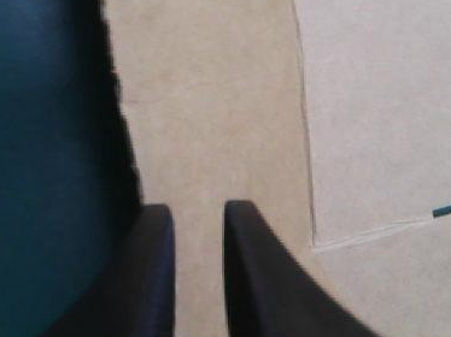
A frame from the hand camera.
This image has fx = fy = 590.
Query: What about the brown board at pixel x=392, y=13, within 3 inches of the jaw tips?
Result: No
